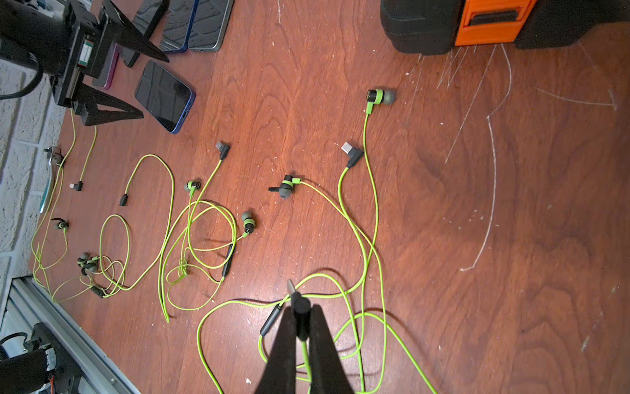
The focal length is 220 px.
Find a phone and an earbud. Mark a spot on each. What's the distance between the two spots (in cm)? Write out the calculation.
Phone: at (162, 93), depth ≈ 35.9 cm
Earbud: at (379, 96), depth ≈ 19.7 cm
Offset across the image ≈ 30.4 cm
Depth offset = 35.9 - 19.7 = 16.2 cm
Straight-line distance = √(offset across the image² + depth offset²) = √(30.4² + 16.2²) = 34.4 cm
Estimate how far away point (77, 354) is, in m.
0.374
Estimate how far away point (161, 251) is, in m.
0.318
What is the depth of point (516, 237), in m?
0.155
